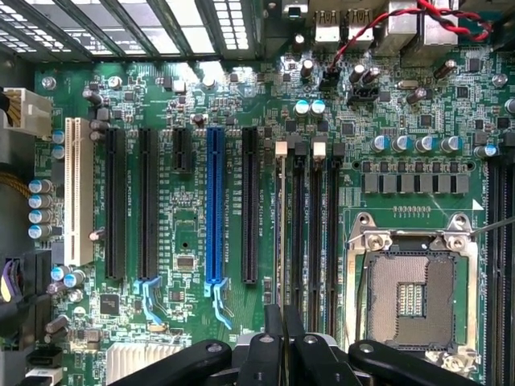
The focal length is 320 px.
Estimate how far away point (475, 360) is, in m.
0.18
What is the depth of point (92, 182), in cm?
19.3
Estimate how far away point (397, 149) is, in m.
0.18
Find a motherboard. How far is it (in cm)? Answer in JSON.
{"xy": [212, 192], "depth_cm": 18.4}
